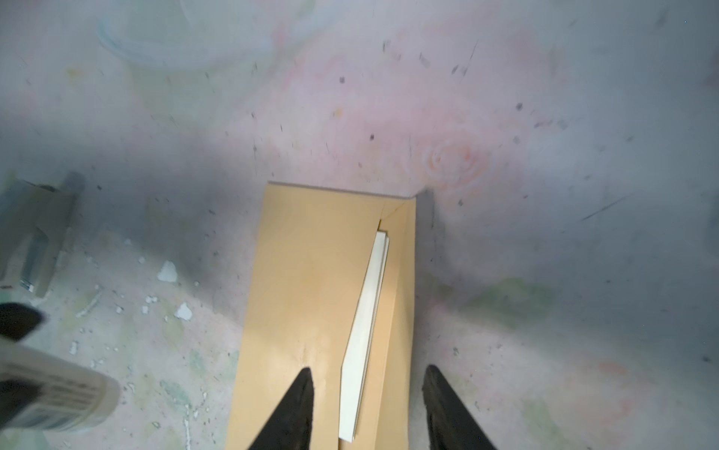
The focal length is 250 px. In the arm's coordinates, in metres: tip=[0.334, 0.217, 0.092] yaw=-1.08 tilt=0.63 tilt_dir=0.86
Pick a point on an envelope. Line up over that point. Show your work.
Envelope: at (312, 273)
Going straight down, the gripper lands at: (391, 330)
Error right in the image ≈ -0.058 m
Error up in the image ≈ 0.034 m
Image right, in the arm's axes = (cos(yaw), sin(yaw)) = (cos(-1.08), sin(-1.08)) = (0.471, -0.882)
Image up, in the arm's axes = (-sin(yaw), cos(yaw)) = (0.882, 0.471)
Move = error right · image right + error up · image up = -0.058 · (0.471, -0.882) + 0.034 · (0.882, 0.471) = (0.003, 0.067) m
Target = tip + move = (0.334, 0.217) + (0.003, 0.067) = (0.337, 0.284) m
Length of the move = √(0.003² + 0.067²) = 0.067 m
Already lined up (within 0.02 m)? 0.067 ≥ 0.02, so no
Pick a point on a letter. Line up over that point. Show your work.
Letter: at (367, 304)
Going straight down, the gripper lands at: (391, 330)
Error right in the image ≈ -0.017 m
Error up in the image ≈ 0.016 m
Image right, in the arm's axes = (cos(yaw), sin(yaw)) = (cos(-1.08), sin(-1.08)) = (0.471, -0.882)
Image up, in the arm's axes = (-sin(yaw), cos(yaw)) = (0.882, 0.471)
Move = error right · image right + error up · image up = -0.017 · (0.471, -0.882) + 0.016 · (0.882, 0.471) = (0.006, 0.023) m
Target = tip + move = (0.334, 0.217) + (0.006, 0.023) = (0.340, 0.240) m
Length of the move = √(0.006² + 0.023²) = 0.024 m
Already lined up (within 0.02 m)? 0.024 ≥ 0.02, so no
